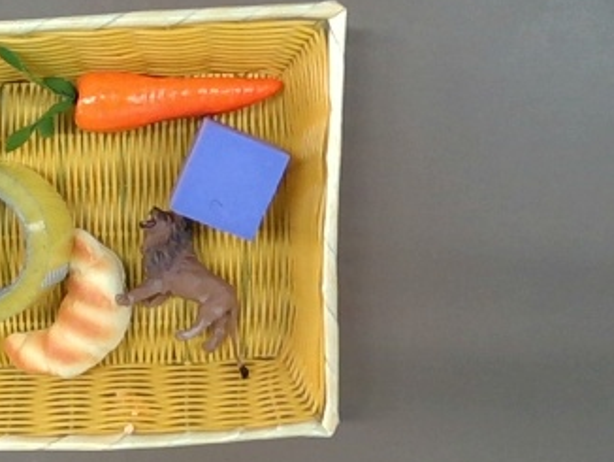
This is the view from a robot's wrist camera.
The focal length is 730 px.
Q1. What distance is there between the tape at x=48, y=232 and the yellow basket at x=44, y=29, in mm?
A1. 131 millimeters

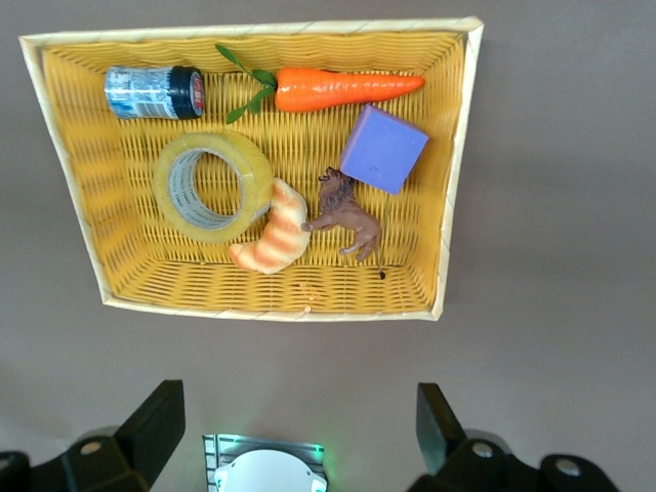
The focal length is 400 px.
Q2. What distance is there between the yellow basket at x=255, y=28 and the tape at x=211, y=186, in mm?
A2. 184 millimeters

